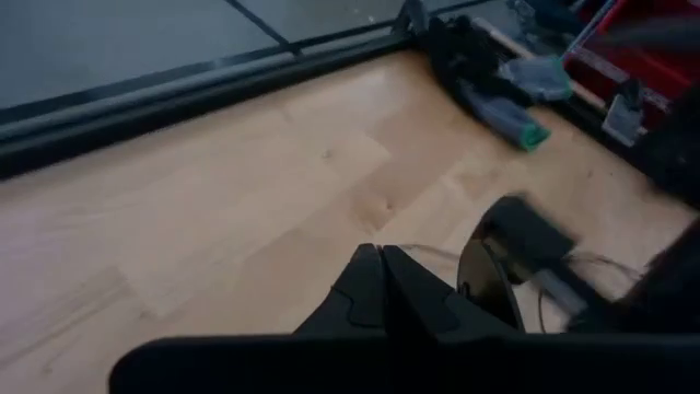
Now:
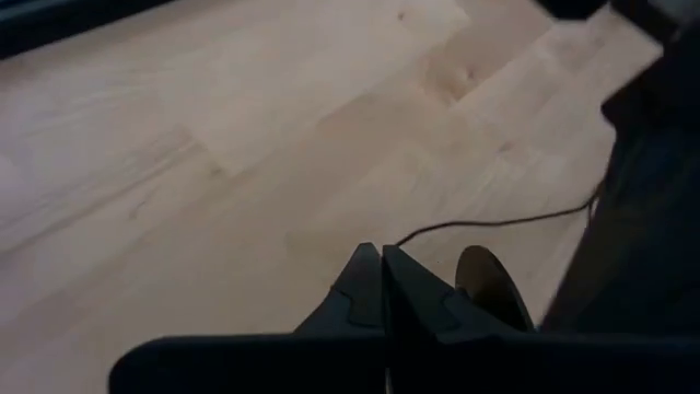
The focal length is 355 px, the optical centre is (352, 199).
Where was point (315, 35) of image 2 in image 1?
[252, 174]
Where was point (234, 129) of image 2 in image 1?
[167, 269]
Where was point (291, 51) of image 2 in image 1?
[228, 190]
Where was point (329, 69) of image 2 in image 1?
[263, 206]
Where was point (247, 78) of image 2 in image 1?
[185, 217]
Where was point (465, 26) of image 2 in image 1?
[384, 163]
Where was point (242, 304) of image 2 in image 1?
out of view
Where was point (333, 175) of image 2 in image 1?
[260, 311]
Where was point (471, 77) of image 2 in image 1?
[390, 208]
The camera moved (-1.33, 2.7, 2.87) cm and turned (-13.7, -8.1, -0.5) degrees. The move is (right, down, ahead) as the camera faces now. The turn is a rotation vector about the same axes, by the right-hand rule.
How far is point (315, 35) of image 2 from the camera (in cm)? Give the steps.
Same point in image 1: (252, 174)
Lens distortion: small
Corrected for the turn = (252, 174) rotated by (13.7, 8.1, 0.5) degrees = (302, 87)
Parallax in y = 87 − 35 = 52 px
Pixels from centre = 87 − 199 = -112 px
Depth = (focal length × move down − pixels from centre × move ahead) / parallax = (355 × 2.7 − (-112) × 2.87) / 52 = (958.5 − (-321.44)) / 52 = 1279.94 / 52 = 24.6 cm
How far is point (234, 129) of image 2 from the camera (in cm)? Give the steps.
Same point in image 1: (167, 269)
Lens distortion: small
Corrected for the turn = (167, 269) rotated by (13.7, 8.1, 0.5) degrees = (229, 180)
Parallax in y = 180 − 129 = 51 px
Pixels from centre = 180 − 199 = -19 px
Depth = (focal length × move down − pixels from centre × move ahead) / parallax = (355 × 2.7 − (-19) × 2.87) / 51 = (958.5 − (-54.53)) / 51 = 1013.03 / 51 = 19.9 cm
